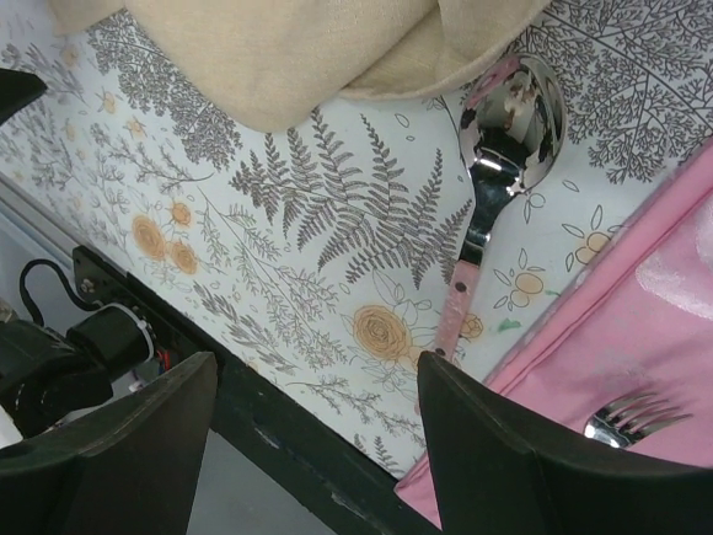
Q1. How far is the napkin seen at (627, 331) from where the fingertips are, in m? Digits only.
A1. 0.146

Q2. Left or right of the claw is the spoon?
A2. right

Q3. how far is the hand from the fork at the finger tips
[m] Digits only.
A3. 0.173

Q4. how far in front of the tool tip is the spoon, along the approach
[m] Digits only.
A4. 0.085

